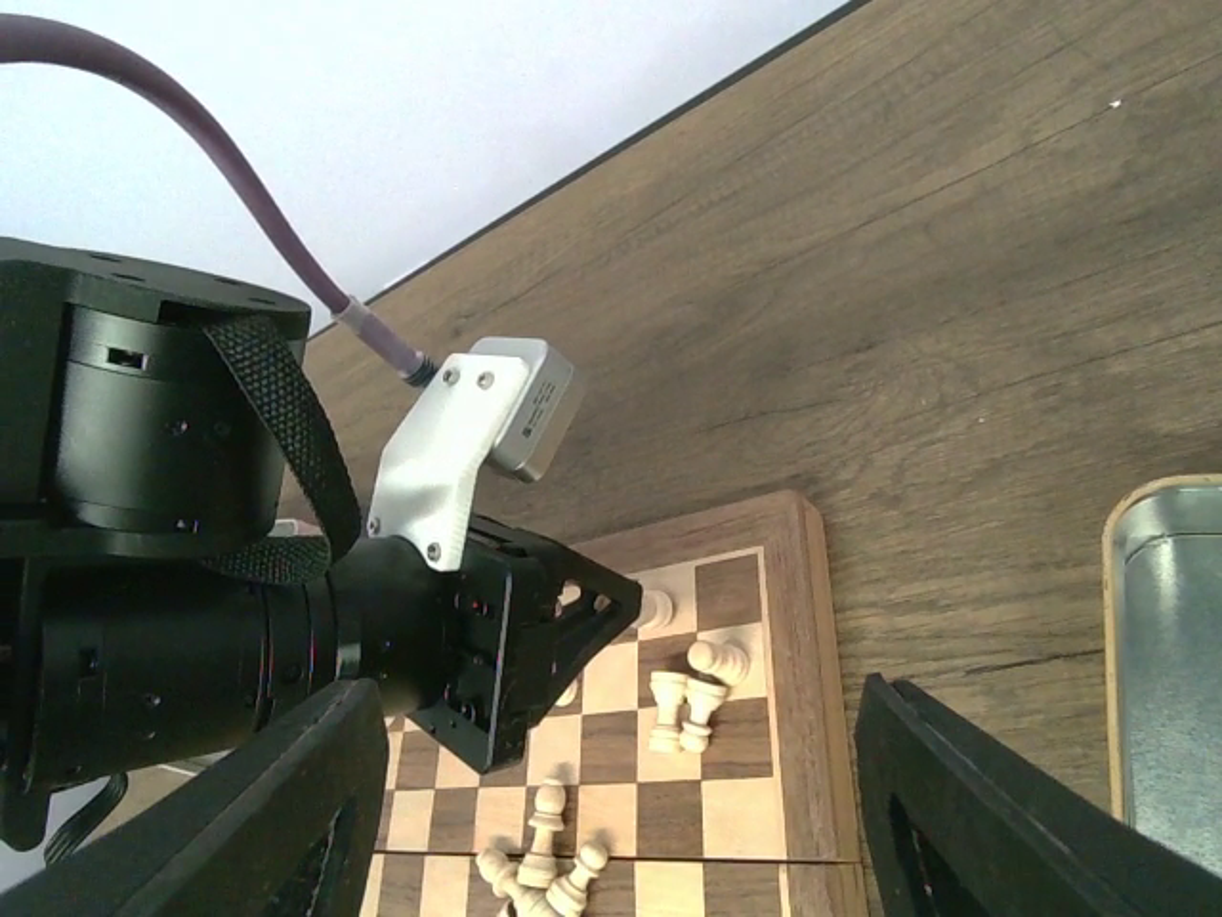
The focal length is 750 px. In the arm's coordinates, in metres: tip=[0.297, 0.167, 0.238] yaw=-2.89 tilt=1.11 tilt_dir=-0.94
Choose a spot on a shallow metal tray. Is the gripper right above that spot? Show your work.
Shallow metal tray: at (1165, 533)
Spot straight below the gripper: (1011, 840)
Error right in the image ≈ 0.072 m
Error up in the image ≈ 0.089 m
Image right, in the arm's axes = (cos(yaw), sin(yaw)) = (cos(-2.89), sin(-2.89)) = (-0.969, -0.249)
Image up, in the arm's axes = (-sin(yaw), cos(yaw)) = (0.249, -0.969)
Move = error right × image right + error up × image up = 0.072 × (-0.969, -0.249) + 0.089 × (0.249, -0.969) = (-0.048, -0.104) m
Goal = tip + move = (0.297, 0.167) + (-0.048, -0.104) = (0.249, 0.063) m
Distance to move = √((-0.048)² + (-0.104)²) = 0.115 m
Lined up (within 0.02 m)? 0.115 ≥ 0.02, so no
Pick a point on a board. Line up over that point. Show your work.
Board: at (745, 826)
Spot straight below the gripper: (1011, 840)
Error right in the image ≈ -0.085 m
Error up in the image ≈ 0.006 m
Image right, in the arm's axes = (cos(yaw), sin(yaw)) = (cos(-2.89), sin(-2.89)) = (-0.969, -0.249)
Image up, in the arm's axes = (-sin(yaw), cos(yaw)) = (0.249, -0.969)
Move = error right × image right + error up × image up = -0.085 × (-0.969, -0.249) + 0.006 × (0.249, -0.969) = (0.084, 0.015) m
Goal = tip + move = (0.297, 0.167) + (0.084, 0.015) = (0.381, 0.182) m
Distance to move = √(0.084² + 0.015²) = 0.085 m
Lined up already (within 0.02 m)? 0.085 ≥ 0.02, so no
